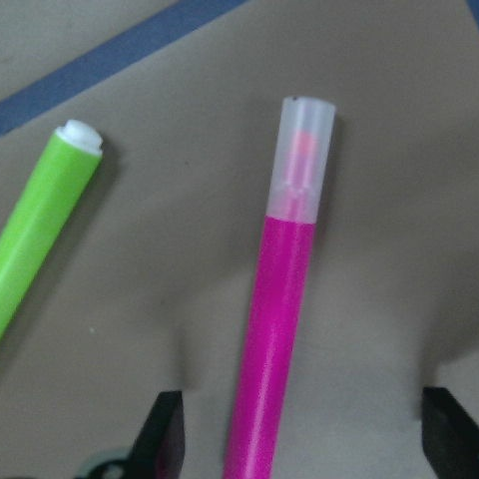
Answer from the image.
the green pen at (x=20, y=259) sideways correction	left by 9 centimetres
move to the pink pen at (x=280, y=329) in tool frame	left by 1 centimetre; up by 3 centimetres; back by 2 centimetres
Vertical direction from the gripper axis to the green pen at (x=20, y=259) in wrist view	up
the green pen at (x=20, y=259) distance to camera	14 centimetres
